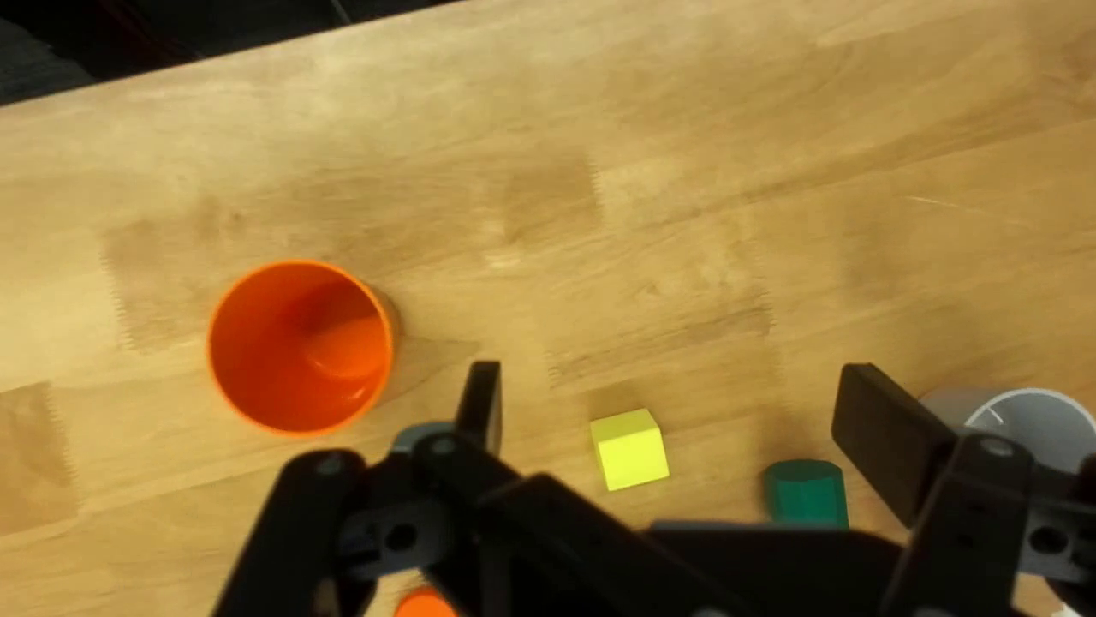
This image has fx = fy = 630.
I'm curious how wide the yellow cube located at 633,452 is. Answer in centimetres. Something like 3.6cm.
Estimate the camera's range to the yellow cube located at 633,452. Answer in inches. Depth: 13.1in.
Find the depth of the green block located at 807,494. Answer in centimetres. The camera is 33.2cm from the green block located at 807,494.
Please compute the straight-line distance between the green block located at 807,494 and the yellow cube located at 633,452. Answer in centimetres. About 9.4cm, straight-line.
